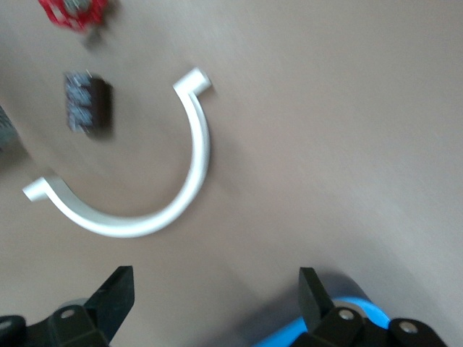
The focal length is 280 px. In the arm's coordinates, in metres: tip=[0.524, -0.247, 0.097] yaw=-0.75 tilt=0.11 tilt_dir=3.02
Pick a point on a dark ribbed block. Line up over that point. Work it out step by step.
Dark ribbed block: pixel (87, 101)
Where the gripper would land: (232, 225)
Error right in the image: about -0.116 m
Error up in the image: about 0.114 m
Image right, in the arm's axes = (cos(yaw), sin(yaw)) = (cos(-0.75), sin(-0.75)) = (0.732, -0.682)
Image up, in the arm's axes = (-sin(yaw), cos(yaw)) = (0.682, 0.732)
Move = error right * image right + error up * image up = -0.116 * (0.732, -0.682) + 0.114 * (0.682, 0.732) = (-0.007, 0.163) m
New position = tip + move = (0.524, -0.247) + (-0.007, 0.163) = (0.517, -0.084) m
Length of the move = sqrt((-0.007)^2 + 0.163^2) = 0.163 m
Lined up already (within 0.02 m)? 0.163 >= 0.02, so no
